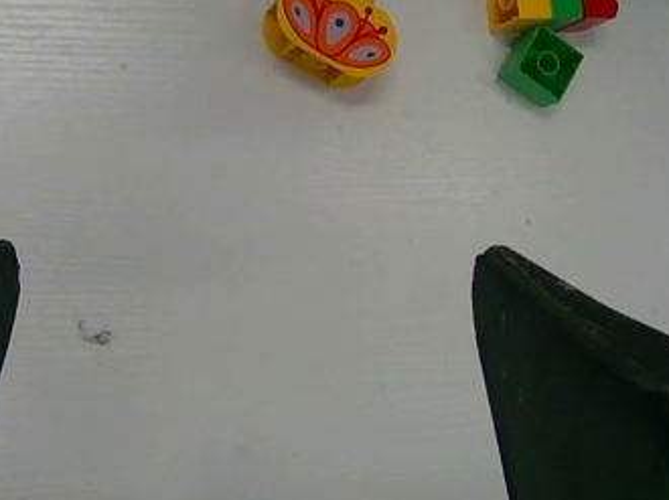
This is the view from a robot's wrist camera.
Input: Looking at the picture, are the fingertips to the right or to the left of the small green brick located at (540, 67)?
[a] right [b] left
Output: b
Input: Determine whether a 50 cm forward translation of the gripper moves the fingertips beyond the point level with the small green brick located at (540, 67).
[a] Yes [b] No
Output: a
